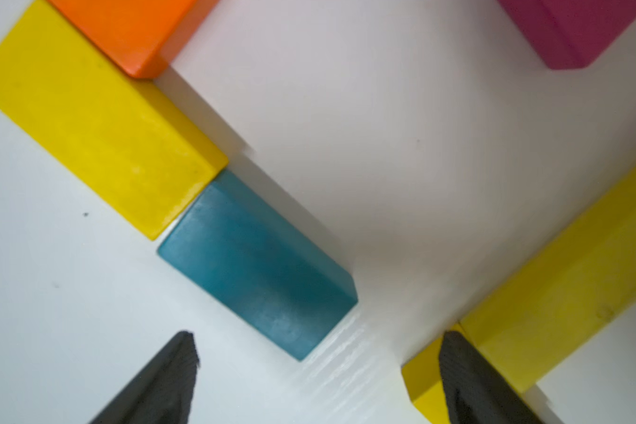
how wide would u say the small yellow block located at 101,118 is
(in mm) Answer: About 29 mm.
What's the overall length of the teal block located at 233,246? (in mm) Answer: About 58 mm.
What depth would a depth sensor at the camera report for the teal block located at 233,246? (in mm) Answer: About 96 mm.
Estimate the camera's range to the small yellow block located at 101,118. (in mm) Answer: About 85 mm.
